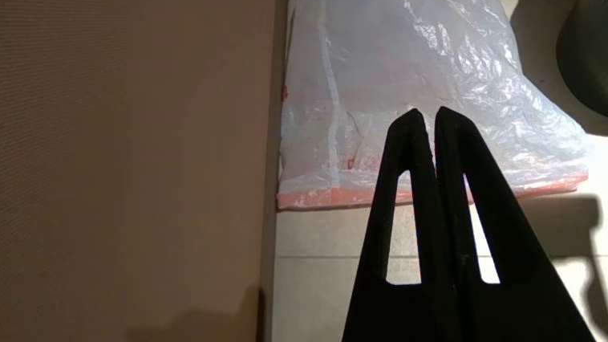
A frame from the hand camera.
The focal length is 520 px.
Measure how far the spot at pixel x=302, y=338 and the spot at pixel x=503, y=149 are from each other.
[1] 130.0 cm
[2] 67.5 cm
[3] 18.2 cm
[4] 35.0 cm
4
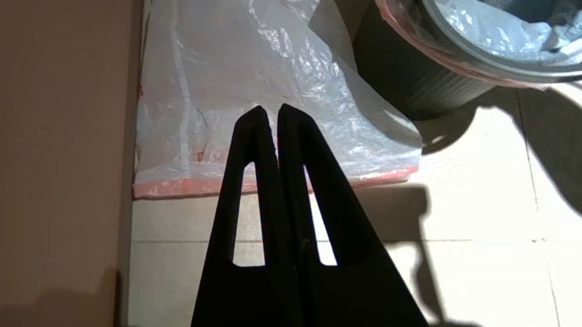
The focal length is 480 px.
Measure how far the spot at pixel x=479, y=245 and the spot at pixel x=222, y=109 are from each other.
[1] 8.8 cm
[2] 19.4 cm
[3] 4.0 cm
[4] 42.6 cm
4
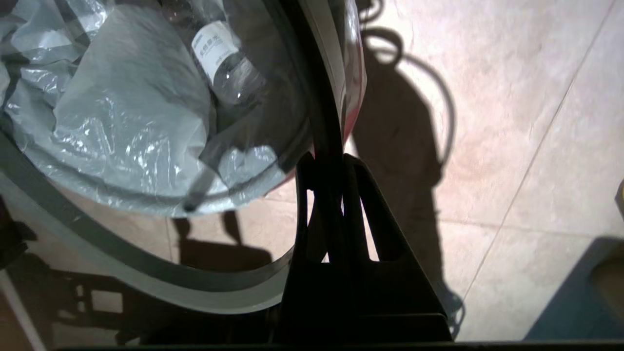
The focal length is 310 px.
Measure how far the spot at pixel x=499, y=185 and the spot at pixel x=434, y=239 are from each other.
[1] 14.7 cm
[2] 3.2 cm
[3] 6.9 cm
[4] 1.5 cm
1
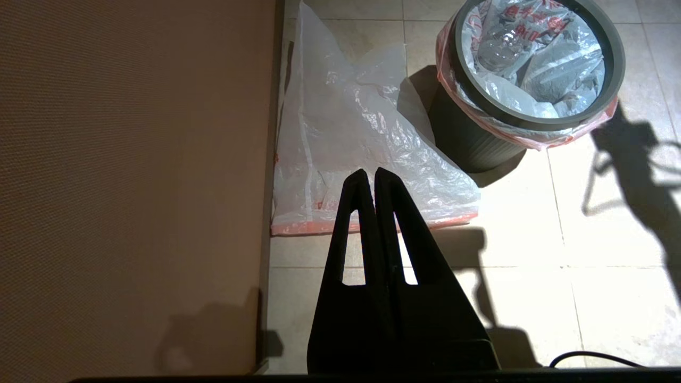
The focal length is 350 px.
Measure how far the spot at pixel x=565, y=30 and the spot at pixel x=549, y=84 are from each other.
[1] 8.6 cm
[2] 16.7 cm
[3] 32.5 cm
1
